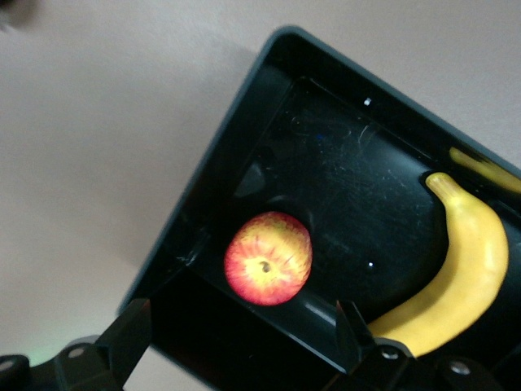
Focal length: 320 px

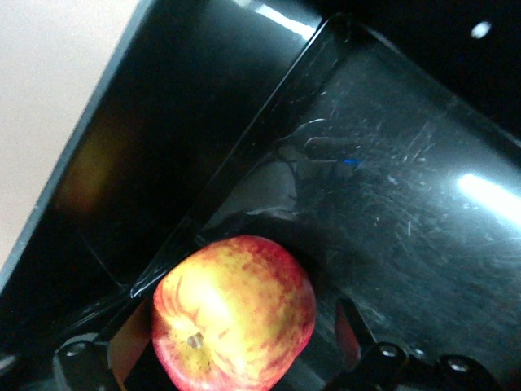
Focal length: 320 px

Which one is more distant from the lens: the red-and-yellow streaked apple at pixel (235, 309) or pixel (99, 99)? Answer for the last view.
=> The red-and-yellow streaked apple at pixel (235, 309).
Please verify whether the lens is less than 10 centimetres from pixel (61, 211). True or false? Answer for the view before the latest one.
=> False.
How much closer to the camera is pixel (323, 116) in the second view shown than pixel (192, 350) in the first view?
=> 9.1 centimetres.
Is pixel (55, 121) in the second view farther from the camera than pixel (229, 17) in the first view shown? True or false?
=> False.
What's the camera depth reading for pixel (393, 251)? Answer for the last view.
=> About 16.4 centimetres.
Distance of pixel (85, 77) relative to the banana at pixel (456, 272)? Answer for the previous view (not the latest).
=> About 37.9 centimetres.
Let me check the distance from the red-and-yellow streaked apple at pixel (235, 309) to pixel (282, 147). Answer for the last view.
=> About 9.1 centimetres.
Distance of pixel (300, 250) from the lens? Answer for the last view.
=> About 17.9 centimetres.
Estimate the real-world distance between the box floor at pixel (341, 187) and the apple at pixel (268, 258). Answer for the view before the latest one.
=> About 9.8 centimetres.
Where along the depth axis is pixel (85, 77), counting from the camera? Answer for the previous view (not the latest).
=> About 30.9 centimetres.
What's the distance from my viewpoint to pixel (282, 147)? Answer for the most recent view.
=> About 17.3 centimetres.
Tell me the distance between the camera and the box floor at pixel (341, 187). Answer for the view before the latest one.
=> About 28.4 centimetres.
